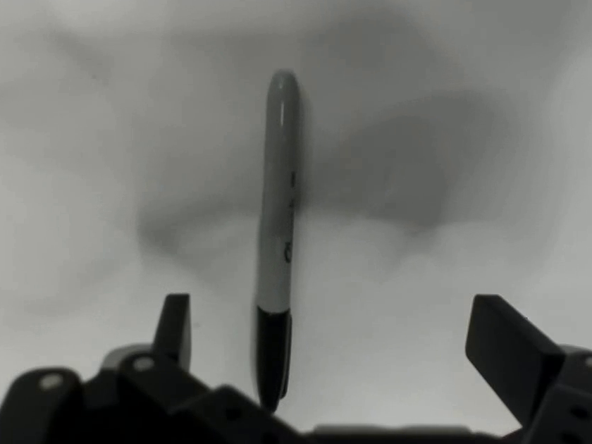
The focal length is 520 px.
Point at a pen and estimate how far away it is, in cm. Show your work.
Location: (281, 115)
Opposite edges: (258, 240), (292, 241)
Size in the image = sqrt((292 - 258)**2 + (241 - 240)**2) = 34 px
Actual size ~ 1.3 cm
Depth = focal length * actual size / size in the image = 520 * 1.3 / 34 = 19.9 cm
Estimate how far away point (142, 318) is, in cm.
21.6
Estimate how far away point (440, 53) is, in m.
0.177
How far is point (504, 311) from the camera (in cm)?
14.2
